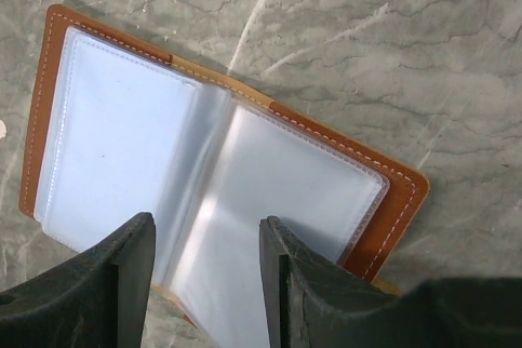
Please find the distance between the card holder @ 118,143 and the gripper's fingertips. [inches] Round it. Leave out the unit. 2
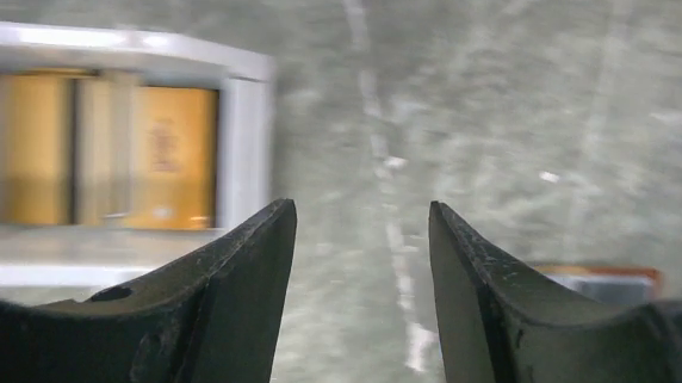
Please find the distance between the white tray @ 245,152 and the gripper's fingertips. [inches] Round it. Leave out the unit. 6
